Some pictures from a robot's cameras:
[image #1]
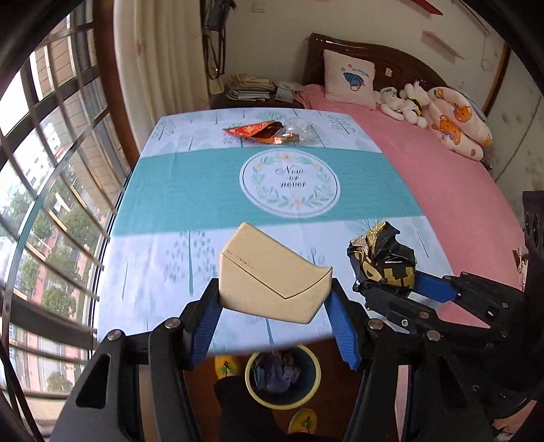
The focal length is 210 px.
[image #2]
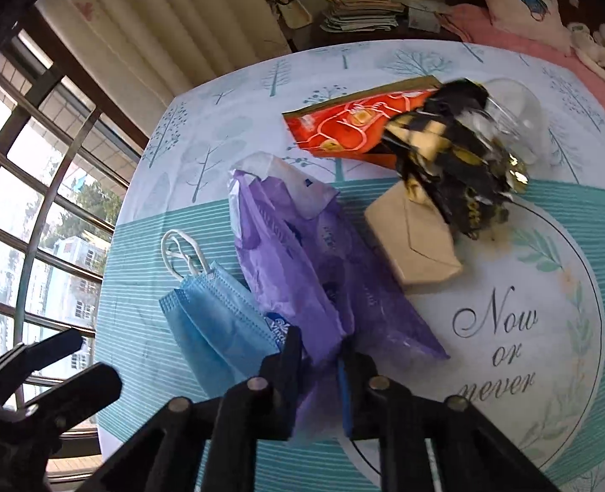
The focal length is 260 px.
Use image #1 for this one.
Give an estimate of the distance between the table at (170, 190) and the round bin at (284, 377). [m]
0.727
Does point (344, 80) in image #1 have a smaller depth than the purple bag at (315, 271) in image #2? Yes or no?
no
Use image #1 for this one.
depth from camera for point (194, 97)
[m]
0.762
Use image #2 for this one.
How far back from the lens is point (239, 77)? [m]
0.290
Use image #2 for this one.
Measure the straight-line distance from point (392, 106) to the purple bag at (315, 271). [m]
0.119
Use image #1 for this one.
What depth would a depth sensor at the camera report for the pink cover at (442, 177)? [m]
0.774
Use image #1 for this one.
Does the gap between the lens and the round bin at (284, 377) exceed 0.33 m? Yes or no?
yes
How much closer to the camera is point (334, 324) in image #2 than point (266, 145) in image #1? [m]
0.372
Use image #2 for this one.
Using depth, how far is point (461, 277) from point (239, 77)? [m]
0.346
